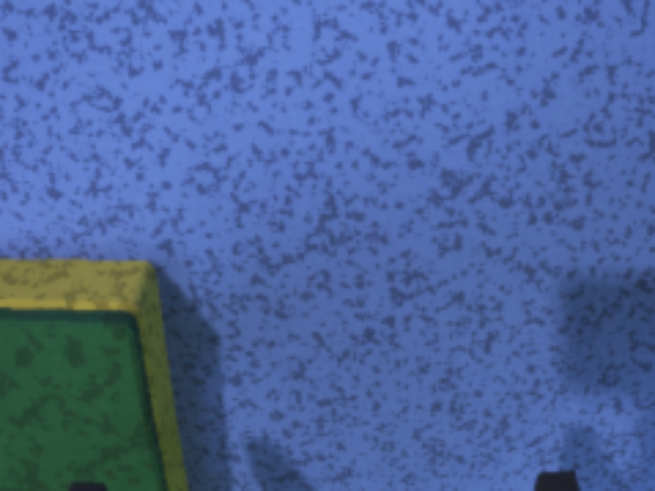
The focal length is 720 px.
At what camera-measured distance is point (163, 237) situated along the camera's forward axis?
0.15 meters

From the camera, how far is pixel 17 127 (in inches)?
5.34

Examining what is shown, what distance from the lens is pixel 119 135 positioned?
137mm

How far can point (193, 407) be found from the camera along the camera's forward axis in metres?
0.17

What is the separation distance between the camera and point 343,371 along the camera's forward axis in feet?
0.55

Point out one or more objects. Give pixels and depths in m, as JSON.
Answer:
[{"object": "sponge", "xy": [47, 401], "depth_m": 0.139}]

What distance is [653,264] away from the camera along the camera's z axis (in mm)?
152

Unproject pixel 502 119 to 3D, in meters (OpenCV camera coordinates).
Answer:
(0.034, -0.025, 0.136)

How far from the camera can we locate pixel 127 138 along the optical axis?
0.14m

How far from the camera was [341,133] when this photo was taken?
0.14m
